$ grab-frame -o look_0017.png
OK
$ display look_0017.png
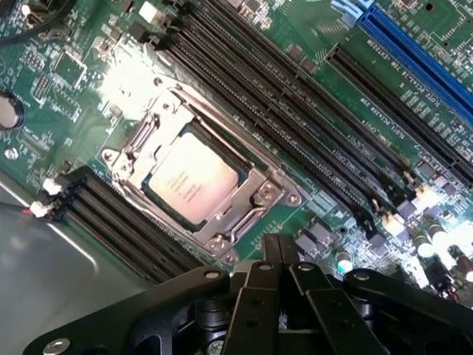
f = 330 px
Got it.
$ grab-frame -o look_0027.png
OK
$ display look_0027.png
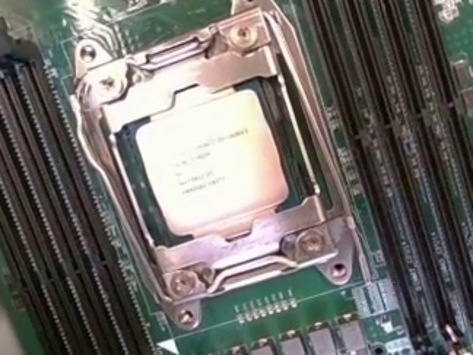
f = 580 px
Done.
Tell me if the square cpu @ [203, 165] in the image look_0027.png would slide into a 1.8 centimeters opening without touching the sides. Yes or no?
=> No
